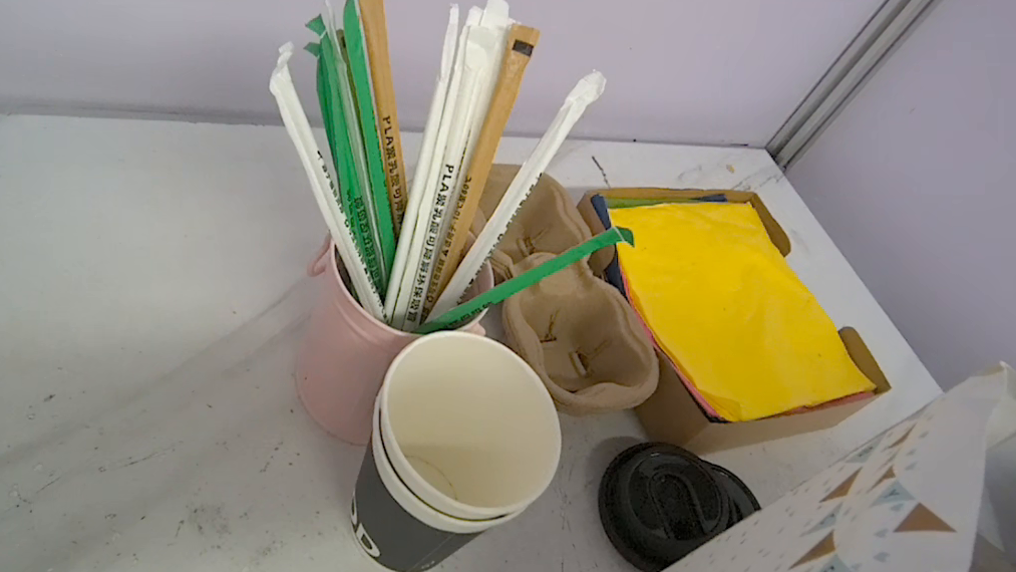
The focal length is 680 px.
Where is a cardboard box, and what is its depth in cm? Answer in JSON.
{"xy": [670, 411], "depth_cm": 48.6}
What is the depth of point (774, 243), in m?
0.62
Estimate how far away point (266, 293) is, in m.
0.47
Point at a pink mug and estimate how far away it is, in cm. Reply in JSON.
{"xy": [349, 349], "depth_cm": 36.6}
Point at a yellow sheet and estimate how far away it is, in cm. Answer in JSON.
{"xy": [736, 319], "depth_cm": 54.0}
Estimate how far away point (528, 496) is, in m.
0.30
